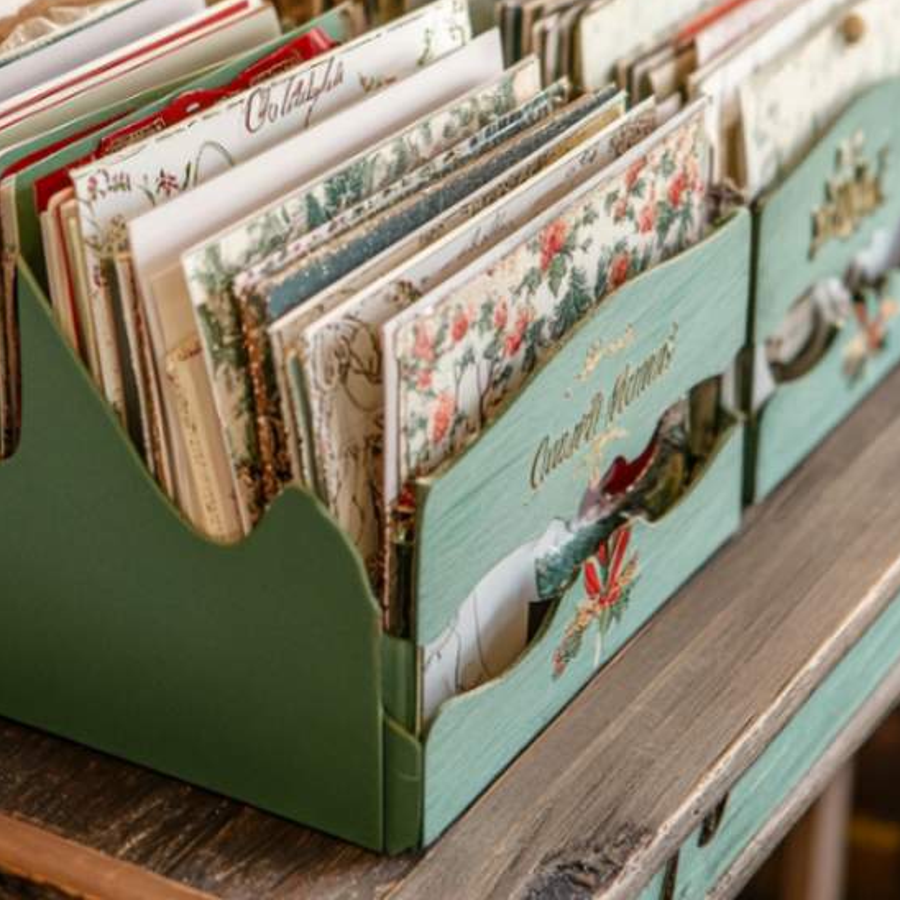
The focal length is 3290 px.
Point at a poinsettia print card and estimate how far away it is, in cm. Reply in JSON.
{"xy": [534, 298], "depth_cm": 122.1}
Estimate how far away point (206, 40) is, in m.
1.30
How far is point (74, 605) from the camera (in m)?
1.23
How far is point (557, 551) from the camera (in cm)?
126.6
